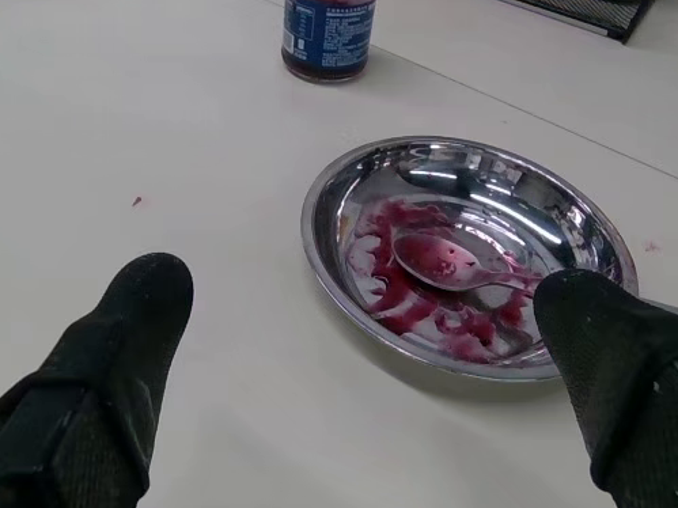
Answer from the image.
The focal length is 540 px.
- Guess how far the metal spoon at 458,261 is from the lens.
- approximately 24.4 cm
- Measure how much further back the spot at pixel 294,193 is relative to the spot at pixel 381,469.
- approximately 9.1 cm
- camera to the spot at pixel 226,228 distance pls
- approximately 25.3 cm
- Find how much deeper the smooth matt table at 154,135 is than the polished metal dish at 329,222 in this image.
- approximately 4.8 cm
